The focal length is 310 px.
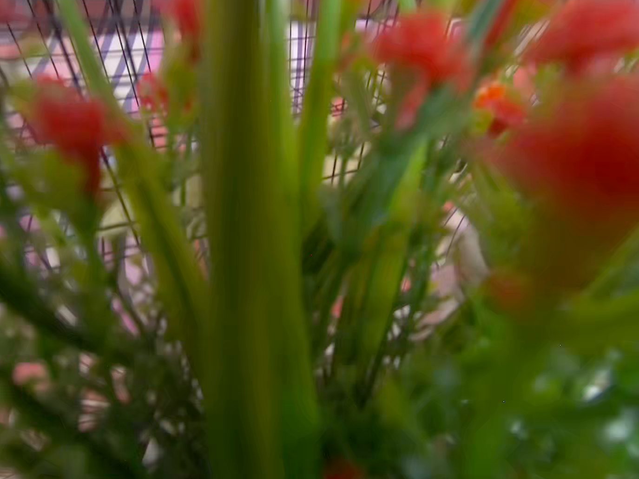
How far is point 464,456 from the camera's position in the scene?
0.259 feet

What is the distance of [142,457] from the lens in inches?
3.47

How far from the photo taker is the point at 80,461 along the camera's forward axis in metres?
0.067

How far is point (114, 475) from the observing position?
80mm

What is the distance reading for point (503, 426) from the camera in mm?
79
